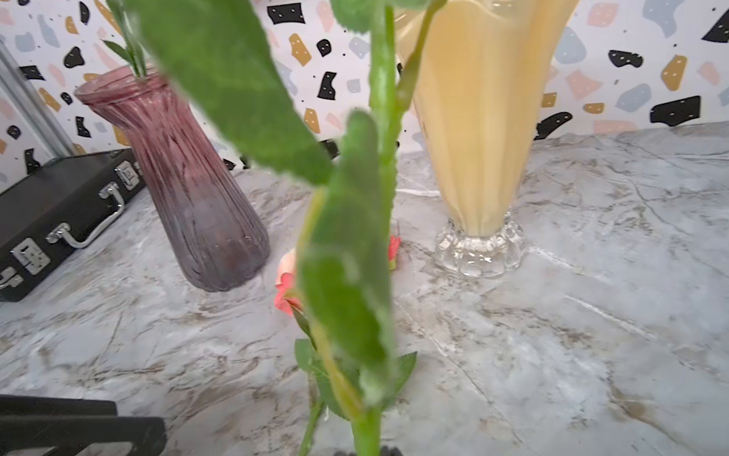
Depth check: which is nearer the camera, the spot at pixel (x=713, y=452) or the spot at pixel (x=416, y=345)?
The spot at pixel (x=713, y=452) is the nearer one.
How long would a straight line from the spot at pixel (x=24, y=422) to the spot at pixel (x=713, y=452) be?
The distance is about 357 millimetres.
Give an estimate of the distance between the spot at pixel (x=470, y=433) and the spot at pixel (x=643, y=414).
About 114 millimetres, straight-line.
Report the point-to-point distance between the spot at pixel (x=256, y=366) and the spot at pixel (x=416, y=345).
My estimate is 146 millimetres.
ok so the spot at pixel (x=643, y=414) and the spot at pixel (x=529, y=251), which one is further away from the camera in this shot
That's the spot at pixel (x=529, y=251).
